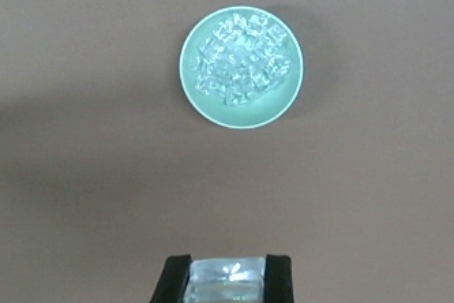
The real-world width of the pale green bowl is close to 13.9 cm.
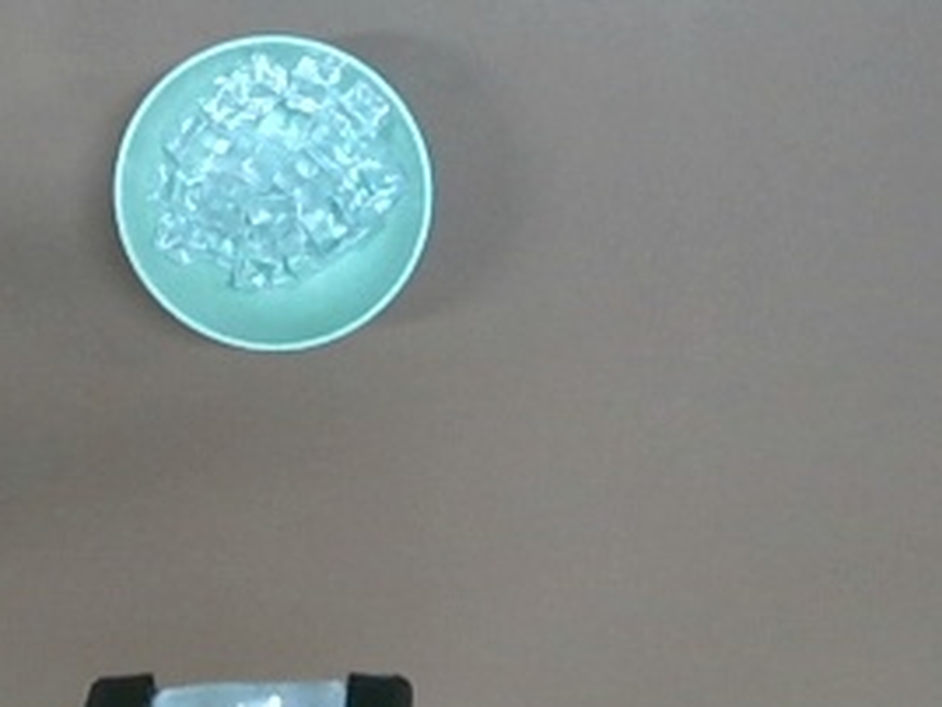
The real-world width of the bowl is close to 13.7 cm.
